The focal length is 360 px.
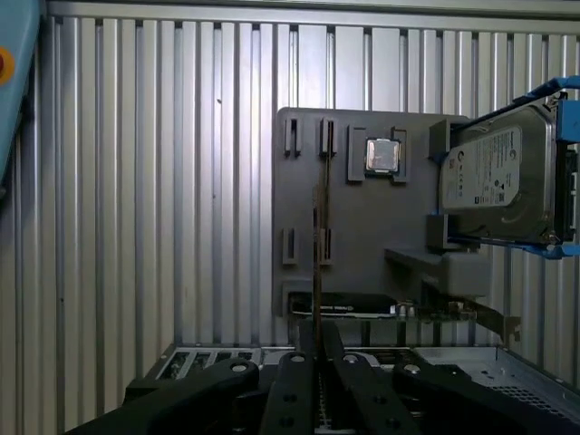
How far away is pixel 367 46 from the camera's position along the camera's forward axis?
376 mm

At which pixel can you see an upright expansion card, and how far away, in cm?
[362, 311], 29.9 cm

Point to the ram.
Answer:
(317, 255)

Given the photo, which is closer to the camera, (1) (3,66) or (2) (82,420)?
(1) (3,66)

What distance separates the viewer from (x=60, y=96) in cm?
35.6

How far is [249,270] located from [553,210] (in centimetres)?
26.2

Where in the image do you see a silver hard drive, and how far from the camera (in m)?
[498, 173], 0.277 m

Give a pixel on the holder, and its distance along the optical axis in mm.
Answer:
(362, 236), 370 mm

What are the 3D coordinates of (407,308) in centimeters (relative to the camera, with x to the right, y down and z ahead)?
(10.0, 7.5, 30.8)

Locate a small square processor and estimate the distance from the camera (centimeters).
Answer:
(382, 157), 35.8 centimeters

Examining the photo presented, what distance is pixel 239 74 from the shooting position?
14.45 inches

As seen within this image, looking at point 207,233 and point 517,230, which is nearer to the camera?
point 517,230

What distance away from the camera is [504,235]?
0.27 metres

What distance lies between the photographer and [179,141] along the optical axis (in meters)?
0.36

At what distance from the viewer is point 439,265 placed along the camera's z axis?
0.821 feet

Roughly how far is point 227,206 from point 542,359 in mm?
384

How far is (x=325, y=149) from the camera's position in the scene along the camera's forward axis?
0.35 metres

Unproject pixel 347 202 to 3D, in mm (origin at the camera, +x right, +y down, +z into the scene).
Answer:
(58, -20, 368)

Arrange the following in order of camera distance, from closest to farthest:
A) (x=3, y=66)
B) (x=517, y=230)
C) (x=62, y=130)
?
(x=517, y=230) < (x=3, y=66) < (x=62, y=130)

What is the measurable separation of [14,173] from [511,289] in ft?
1.76

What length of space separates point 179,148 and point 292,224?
13.8 cm

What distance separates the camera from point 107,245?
0.36 metres
